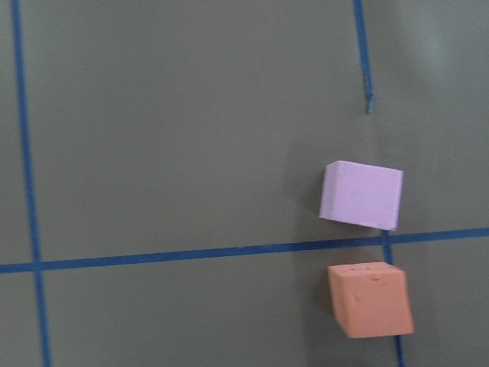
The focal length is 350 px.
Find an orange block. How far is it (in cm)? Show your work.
Position in the image: (369, 290)
Edges: (333, 303), (407, 295)
Apparent size = √((407 − 333)² + (303 − 295)²) = 74 px
True size ≈ 7.4 cm
Distance = focal length × true size ÷ apparent size = 350 × 7.4 ÷ 74 = 35.0 cm
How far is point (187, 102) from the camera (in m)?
0.409
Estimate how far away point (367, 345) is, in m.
0.393
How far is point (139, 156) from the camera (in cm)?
40.7
